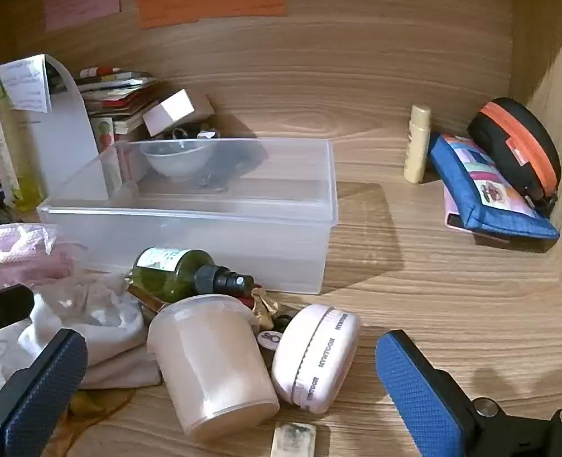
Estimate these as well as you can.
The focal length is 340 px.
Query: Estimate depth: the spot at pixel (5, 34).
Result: about 14.8 inches
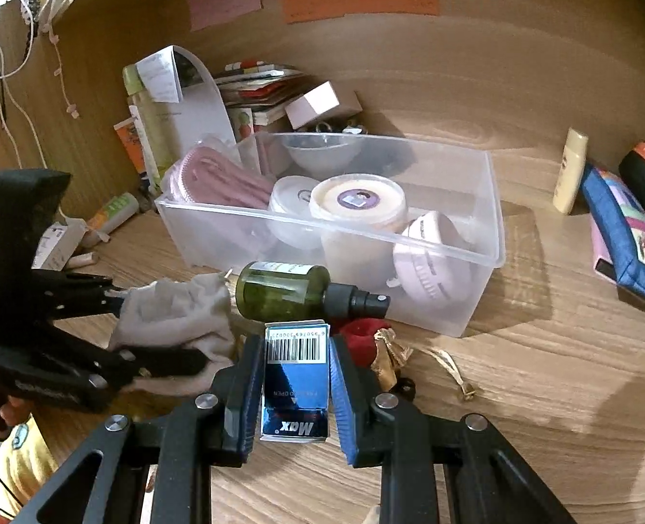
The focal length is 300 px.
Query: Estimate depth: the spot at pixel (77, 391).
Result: about 3.4 inches
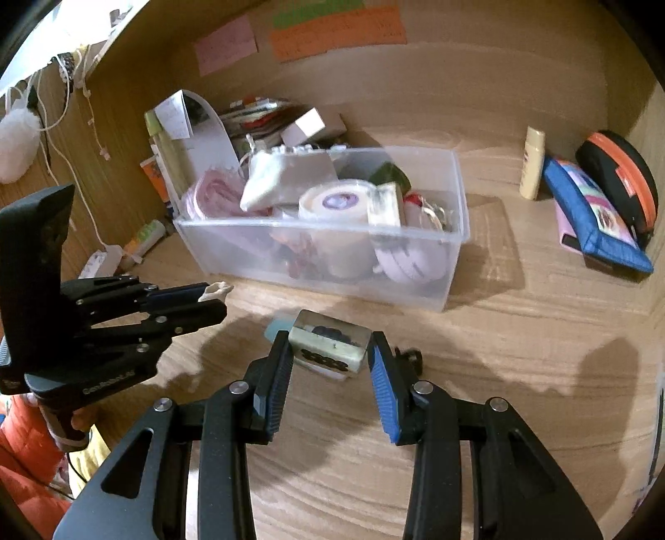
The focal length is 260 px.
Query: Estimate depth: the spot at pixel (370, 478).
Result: about 4.3 inches
